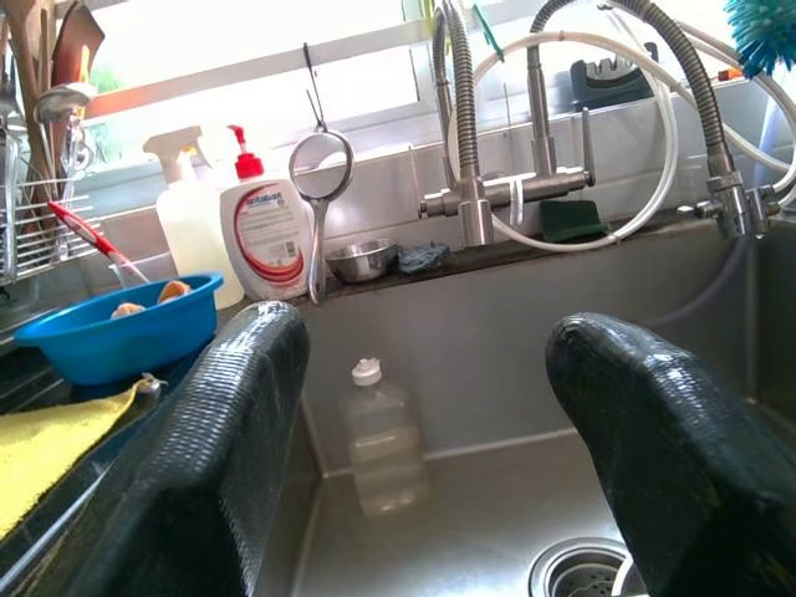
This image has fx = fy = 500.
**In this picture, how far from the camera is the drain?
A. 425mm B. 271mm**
A. 425mm

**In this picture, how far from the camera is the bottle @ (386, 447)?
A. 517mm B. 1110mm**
A. 517mm

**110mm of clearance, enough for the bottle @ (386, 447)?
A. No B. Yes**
B. Yes

